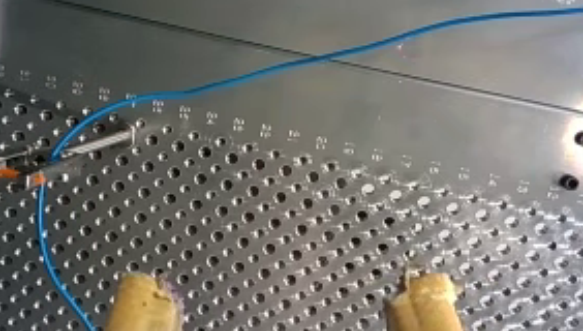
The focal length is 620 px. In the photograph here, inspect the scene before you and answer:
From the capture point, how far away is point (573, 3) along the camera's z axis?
40.4 cm

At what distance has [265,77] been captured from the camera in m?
0.433

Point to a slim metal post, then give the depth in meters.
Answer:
(96, 141), 0.398 meters

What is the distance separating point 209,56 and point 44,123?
134mm

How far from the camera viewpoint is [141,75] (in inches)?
17.41

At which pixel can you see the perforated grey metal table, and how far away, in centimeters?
(323, 212), 44.5 centimeters

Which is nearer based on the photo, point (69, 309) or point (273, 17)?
point (273, 17)

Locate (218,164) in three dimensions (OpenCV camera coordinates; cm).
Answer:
(-5.3, -0.1, 44.8)

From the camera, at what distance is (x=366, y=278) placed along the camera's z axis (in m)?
0.450

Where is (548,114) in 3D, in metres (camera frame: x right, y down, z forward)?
(0.168, -0.033, 0.416)

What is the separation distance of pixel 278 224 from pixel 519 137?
0.176m

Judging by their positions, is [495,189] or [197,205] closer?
[495,189]

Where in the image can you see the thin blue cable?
[282, 67]

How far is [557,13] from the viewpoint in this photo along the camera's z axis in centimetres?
39.7

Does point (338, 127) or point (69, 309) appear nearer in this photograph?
point (338, 127)

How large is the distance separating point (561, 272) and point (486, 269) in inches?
1.95

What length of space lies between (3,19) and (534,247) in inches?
15.96

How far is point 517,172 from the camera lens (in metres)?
0.425

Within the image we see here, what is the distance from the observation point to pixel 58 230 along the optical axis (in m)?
0.470

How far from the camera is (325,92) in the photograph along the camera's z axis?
0.430 metres
